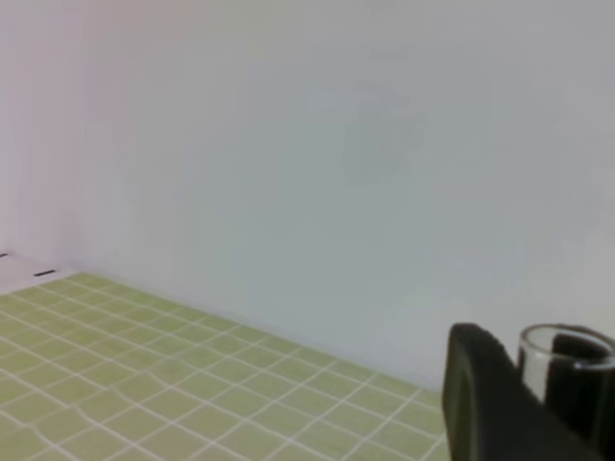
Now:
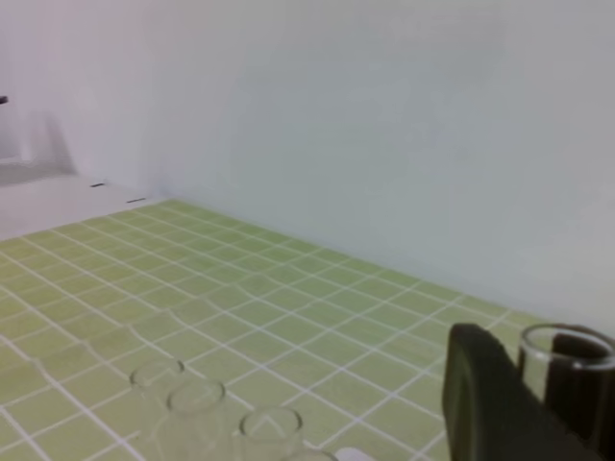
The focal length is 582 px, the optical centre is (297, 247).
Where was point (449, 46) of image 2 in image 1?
[354, 140]
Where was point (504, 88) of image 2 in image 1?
[406, 181]
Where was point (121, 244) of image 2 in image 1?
[26, 327]
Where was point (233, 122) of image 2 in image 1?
[148, 198]
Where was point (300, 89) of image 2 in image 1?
[215, 170]
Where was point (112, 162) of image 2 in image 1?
[19, 232]
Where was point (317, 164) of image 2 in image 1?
[233, 242]
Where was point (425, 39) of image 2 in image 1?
[332, 132]
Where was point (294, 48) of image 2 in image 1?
[208, 131]
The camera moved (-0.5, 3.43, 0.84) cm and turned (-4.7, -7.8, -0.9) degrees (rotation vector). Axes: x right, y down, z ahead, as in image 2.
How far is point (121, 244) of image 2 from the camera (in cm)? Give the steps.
Same point in image 1: (26, 327)
Lens distortion: small
Corrected for the turn = (26, 327) rotated by (4.7, 7.8, 0.9) degrees = (118, 272)
Disparity in y = 272 - 244 = 28 px
Pixels from centre = 272 - 247 = 25 px
Depth = (focal length * move down - pixels from centre * move ahead) / disparity = (582 * 3.43 - 25 * 0.84) / 28 = (1996.26 - 21) / 28 = 1975.26 / 28 = 70.5 cm
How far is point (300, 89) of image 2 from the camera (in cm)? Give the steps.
Same point in image 1: (215, 170)
Lens distortion: small
Corrected for the turn = (215, 170) rotated by (4.7, 7.8, 0.9) degrees = (296, 121)
Disparity in y = 121 - 89 = 32 px
Pixels from centre = 121 - 247 = -126 px
Depth = (focal length * move down - pixels from centre * move ahead) / disparity = (582 * 3.43 - (-126) * 0.84) / 32 = (1996.26 - (-105.84)) / 32 = 2102.1 / 32 = 65.7 cm
